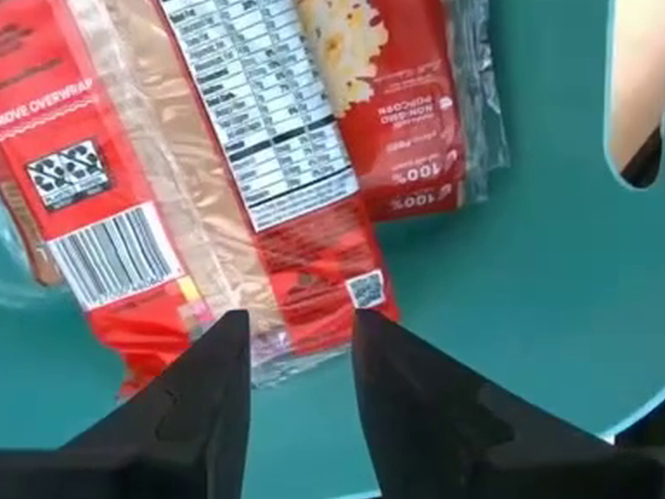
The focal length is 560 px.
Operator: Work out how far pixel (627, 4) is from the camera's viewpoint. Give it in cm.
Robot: 22.4 cm
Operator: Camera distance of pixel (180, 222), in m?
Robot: 0.183 m
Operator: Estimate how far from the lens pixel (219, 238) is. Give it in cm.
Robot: 18.8 cm
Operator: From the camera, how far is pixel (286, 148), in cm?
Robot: 18.0 cm
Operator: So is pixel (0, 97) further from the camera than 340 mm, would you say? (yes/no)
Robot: no
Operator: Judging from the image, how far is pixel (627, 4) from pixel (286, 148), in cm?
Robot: 14.6 cm
